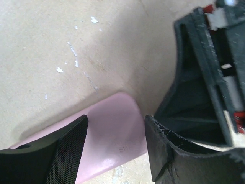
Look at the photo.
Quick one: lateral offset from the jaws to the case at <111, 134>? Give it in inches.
Looks like 0.2 in left.
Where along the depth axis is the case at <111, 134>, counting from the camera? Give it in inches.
Around 6.1 in.
